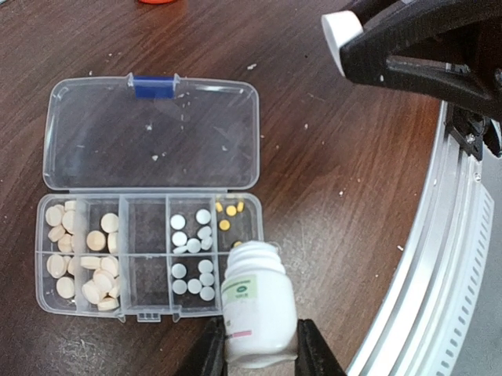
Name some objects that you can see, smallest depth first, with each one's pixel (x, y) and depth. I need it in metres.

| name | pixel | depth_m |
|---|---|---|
| beige pill | [91, 292] | 0.112 |
| beige pill | [56, 265] | 0.114 |
| beige pill | [65, 287] | 0.114 |
| beige pill | [110, 264] | 0.117 |
| beige pill | [58, 232] | 0.118 |
| beige pill | [96, 240] | 0.127 |
| beige pill | [109, 222] | 0.132 |
| white round pill | [179, 287] | 0.136 |
| white round pill | [194, 286] | 0.138 |
| white round pill | [179, 270] | 0.138 |
| white round pill | [207, 294] | 0.139 |
| white round pill | [208, 279] | 0.141 |
| white round pill | [179, 238] | 0.143 |
| white round pill | [205, 266] | 0.143 |
| white round pill | [177, 222] | 0.145 |
| white round pill | [203, 216] | 0.149 |
| small yellow pill | [224, 225] | 0.152 |
| clear plastic pill organizer | [145, 151] | 0.152 |
| small yellow pill | [230, 211] | 0.155 |

